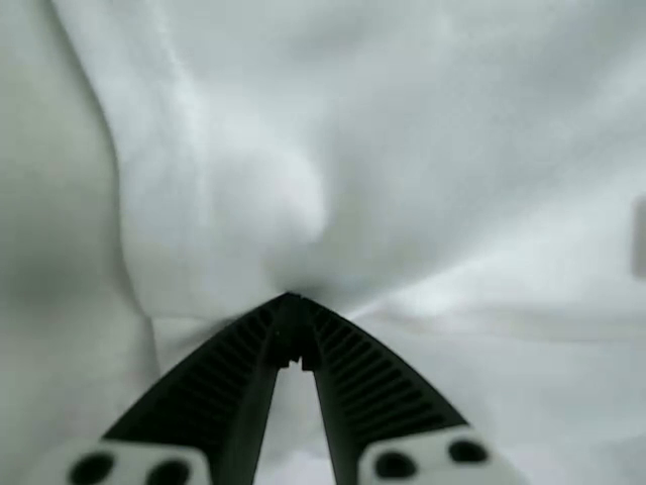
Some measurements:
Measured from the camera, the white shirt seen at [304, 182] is 130 millimeters away.
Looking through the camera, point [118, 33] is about 108 millimeters away.
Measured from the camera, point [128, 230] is 124 millimeters away.
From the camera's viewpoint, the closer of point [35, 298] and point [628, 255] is point [35, 298].
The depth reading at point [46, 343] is 125 millimeters.
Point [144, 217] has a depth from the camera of 127 millimeters.
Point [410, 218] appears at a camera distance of 135 millimeters.
